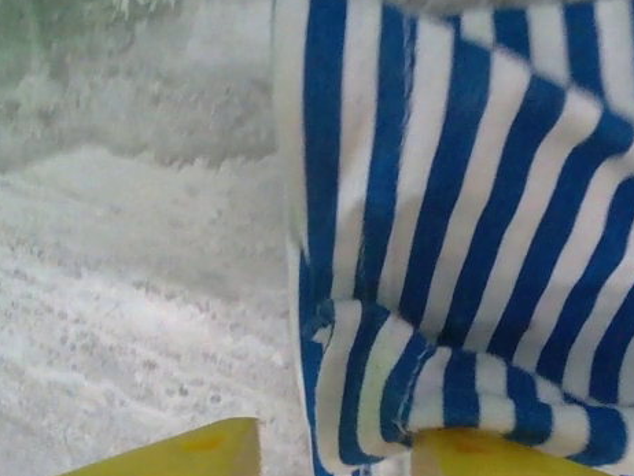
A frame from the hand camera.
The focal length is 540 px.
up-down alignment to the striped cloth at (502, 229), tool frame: up by 3.7 centimetres
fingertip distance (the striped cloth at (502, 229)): 4.6 centimetres
